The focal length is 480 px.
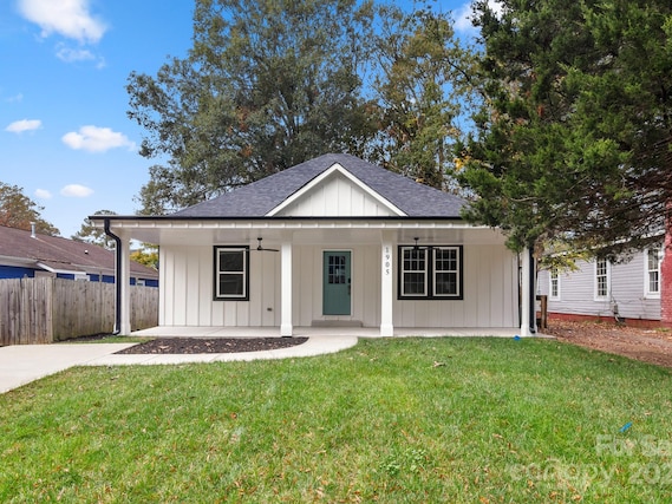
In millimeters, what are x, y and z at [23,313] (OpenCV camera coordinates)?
(-6828, 1340, 10436)

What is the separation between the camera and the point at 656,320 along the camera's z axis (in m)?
15.3

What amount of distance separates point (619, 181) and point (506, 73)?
271 cm

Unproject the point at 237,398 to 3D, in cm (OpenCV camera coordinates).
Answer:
(-104, 156, 507)

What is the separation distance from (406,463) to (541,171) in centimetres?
352

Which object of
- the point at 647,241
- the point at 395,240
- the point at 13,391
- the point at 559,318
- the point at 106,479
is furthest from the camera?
the point at 559,318

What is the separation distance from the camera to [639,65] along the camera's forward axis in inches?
180

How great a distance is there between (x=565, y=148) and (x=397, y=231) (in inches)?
234

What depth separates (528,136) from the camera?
18.4 ft

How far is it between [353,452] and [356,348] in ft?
16.0

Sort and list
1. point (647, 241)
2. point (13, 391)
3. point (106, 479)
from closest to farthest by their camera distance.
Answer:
1. point (106, 479)
2. point (13, 391)
3. point (647, 241)

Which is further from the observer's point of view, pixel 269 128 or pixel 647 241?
pixel 269 128

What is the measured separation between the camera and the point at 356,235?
36.0ft

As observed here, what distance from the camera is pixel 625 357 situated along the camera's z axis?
27.2ft

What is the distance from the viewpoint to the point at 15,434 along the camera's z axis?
13.6ft

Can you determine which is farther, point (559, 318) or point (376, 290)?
point (559, 318)

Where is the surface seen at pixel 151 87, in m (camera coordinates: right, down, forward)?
(-9.53, -8.50, 24.70)

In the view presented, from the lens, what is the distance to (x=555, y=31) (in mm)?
6224

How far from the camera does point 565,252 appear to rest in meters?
16.2

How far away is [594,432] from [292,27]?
25055mm

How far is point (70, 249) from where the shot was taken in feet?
76.3

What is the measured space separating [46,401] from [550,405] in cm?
527
